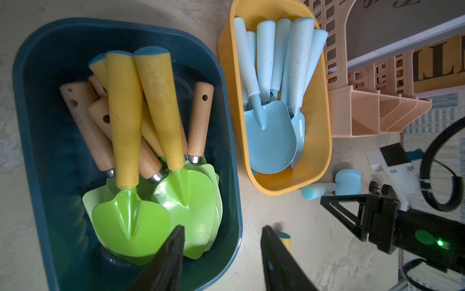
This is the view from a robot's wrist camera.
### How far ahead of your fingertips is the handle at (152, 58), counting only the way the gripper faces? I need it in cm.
Roughly 6.2 centimetres ahead of the tips.

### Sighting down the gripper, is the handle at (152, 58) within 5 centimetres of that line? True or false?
False

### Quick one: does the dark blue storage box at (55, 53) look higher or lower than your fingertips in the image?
The dark blue storage box at (55, 53) is higher in the image.

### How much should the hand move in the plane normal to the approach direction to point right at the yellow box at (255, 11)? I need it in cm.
Go 3.9 centimetres right and 13.3 centimetres up.

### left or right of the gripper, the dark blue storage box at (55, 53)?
That's left.

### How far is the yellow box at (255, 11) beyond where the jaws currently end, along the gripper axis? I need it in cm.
19.7 centimetres or so.

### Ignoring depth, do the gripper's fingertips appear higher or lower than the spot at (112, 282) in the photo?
The gripper's fingertips are higher in the photo.

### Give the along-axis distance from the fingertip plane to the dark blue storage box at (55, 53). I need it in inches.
Around 3.3 inches to go.

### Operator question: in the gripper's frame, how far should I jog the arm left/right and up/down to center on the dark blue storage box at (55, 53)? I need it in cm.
Go 13.7 centimetres left and 8.8 centimetres up.

